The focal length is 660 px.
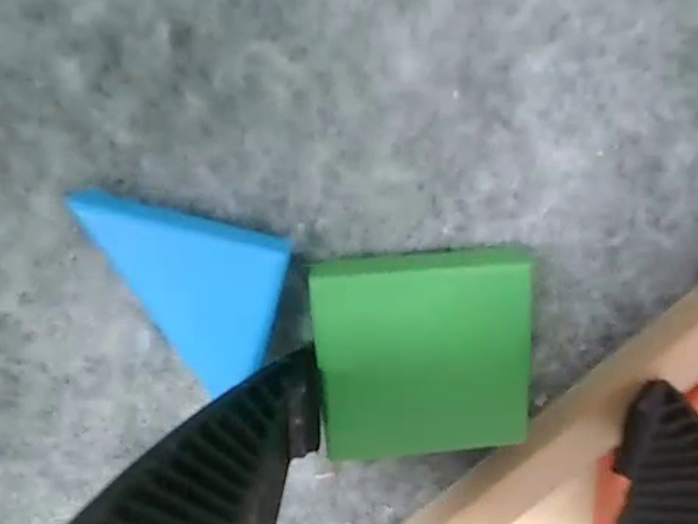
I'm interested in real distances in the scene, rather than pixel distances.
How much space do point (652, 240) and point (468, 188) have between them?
3.4 cm

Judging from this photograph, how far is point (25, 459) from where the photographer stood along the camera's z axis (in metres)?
0.130

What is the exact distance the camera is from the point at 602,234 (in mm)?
112

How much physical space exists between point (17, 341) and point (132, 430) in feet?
0.086

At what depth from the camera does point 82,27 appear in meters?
0.100

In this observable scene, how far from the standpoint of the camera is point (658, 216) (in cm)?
11.1

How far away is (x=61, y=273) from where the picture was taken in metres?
0.115

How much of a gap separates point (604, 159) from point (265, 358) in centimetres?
6.8

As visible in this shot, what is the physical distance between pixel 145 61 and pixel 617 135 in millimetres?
74

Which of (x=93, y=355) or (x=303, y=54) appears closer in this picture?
(x=303, y=54)

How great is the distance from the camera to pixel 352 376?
0.366 ft

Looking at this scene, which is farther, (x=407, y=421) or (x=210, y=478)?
(x=407, y=421)

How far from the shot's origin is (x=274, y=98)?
10.3 cm

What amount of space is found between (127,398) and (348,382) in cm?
4.3

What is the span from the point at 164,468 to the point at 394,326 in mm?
40

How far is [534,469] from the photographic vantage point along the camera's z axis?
4.75 inches

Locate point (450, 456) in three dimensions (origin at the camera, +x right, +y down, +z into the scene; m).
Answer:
(0.020, 0.038, 0.131)

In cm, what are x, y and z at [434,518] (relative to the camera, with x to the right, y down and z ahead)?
(1.7, 5.0, 13.0)

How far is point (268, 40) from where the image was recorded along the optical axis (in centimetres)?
10.0

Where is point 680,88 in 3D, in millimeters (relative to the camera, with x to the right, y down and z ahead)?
(52, -27, 103)
